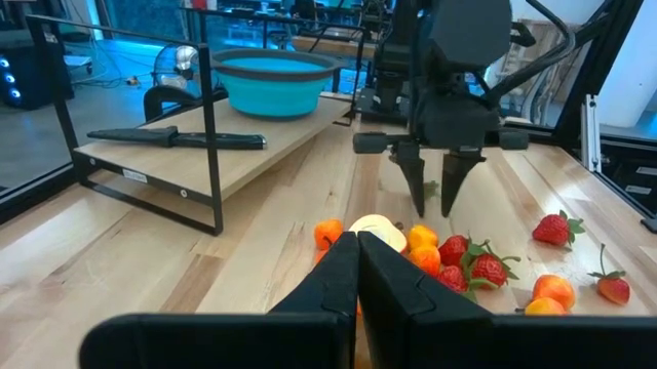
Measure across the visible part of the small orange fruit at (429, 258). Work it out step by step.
Actual size ≈ 2.7 cm
Endpoints: (415, 248), (440, 266)
Size in the image = √((440 − 415)² + (266 − 248)²) = 31 px
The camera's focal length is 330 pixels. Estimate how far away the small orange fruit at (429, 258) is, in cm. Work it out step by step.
Depth = focal length × actual size / size in the image = 330 × 2.7 / 31 = 28.7 cm
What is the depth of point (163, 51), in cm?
327.3
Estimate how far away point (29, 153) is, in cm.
214.4
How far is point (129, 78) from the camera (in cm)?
343.1
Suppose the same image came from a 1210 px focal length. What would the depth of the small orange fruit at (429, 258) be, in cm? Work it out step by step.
Depth = focal length × actual size / size in the image = 1210 × 2.7 / 31 = 105.4 cm
